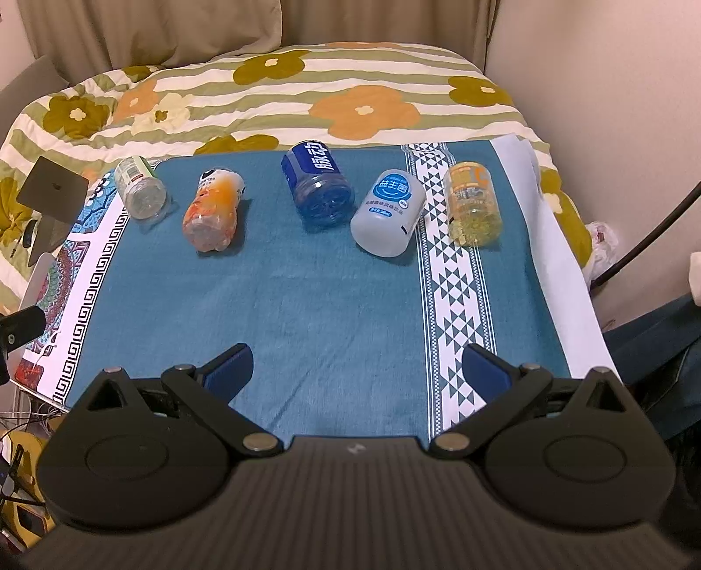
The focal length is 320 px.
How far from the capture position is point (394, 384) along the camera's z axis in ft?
0.893

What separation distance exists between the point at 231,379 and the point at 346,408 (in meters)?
0.174

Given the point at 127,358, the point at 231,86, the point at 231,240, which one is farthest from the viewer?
the point at 231,86

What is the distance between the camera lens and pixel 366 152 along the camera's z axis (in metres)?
0.440

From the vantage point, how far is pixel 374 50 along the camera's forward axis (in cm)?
101.5

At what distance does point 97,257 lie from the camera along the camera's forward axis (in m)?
0.352

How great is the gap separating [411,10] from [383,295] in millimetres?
1397

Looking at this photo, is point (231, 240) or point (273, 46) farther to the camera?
point (273, 46)

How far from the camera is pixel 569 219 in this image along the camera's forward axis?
0.522 metres

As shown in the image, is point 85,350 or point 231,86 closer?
point 85,350

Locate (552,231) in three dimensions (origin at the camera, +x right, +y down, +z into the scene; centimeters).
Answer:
(20.6, -3.9, 29.3)

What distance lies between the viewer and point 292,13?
1.072m

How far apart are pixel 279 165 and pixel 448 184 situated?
9.02 inches

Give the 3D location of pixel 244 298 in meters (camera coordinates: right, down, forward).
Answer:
(-0.112, 0.030, 0.320)

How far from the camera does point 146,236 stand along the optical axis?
367mm

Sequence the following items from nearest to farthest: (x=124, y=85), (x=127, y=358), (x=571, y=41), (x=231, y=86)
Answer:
(x=127, y=358) < (x=571, y=41) < (x=231, y=86) < (x=124, y=85)

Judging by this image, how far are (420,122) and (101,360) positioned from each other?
83.6cm

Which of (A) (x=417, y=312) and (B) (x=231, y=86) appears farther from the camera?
(B) (x=231, y=86)

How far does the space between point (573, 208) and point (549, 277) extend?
412 mm

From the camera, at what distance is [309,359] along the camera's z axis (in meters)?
0.286

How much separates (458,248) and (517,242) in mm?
78

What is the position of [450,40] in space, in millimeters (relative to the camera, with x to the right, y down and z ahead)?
(445, -1055, 1190)

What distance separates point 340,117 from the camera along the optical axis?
79.9 centimetres
